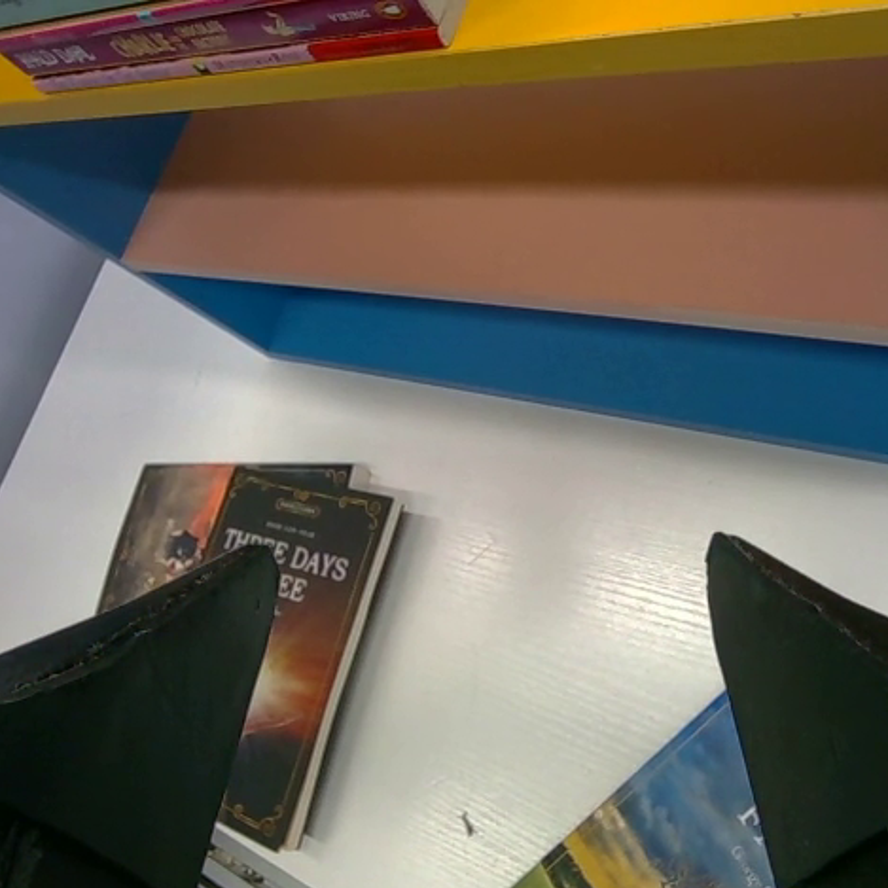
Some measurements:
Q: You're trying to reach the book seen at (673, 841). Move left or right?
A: right
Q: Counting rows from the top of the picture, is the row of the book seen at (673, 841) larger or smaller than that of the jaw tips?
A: larger
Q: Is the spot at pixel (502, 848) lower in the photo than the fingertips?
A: yes
